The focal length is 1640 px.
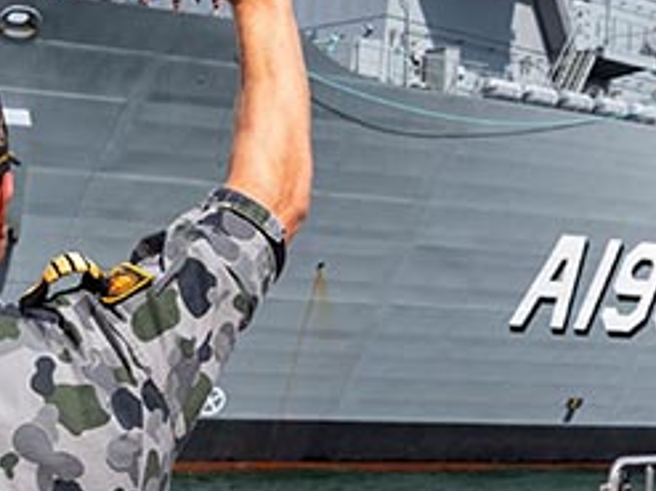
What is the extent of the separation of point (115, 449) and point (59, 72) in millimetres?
15015

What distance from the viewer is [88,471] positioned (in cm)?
166

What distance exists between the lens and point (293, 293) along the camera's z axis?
1802 cm

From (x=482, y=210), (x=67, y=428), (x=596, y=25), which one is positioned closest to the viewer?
(x=67, y=428)

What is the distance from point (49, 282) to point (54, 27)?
1471 centimetres

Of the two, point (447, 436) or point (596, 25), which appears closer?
point (447, 436)

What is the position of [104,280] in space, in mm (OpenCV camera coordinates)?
(-247, 38, 1805)

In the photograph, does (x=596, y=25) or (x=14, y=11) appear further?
(x=596, y=25)

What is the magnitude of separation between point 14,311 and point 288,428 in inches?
669

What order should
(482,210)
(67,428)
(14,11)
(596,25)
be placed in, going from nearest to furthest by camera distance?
(67,428) → (14,11) → (482,210) → (596,25)

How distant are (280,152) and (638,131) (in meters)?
18.3

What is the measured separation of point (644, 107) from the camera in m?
22.3

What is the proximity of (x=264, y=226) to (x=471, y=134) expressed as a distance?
16.8 m

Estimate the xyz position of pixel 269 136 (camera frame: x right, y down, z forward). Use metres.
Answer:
(-0.07, -0.14, 2.05)

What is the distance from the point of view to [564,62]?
22.2 m

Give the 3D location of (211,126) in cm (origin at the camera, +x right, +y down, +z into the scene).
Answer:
(-123, -126, 1713)

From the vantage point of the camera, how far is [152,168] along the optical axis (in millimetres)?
17071

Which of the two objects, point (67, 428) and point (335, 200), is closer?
point (67, 428)

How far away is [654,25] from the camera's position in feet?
82.0

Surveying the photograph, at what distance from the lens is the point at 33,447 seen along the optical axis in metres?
1.63

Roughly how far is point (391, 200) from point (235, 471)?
139 inches

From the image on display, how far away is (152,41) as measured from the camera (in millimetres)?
16558

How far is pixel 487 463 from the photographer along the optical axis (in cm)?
2042
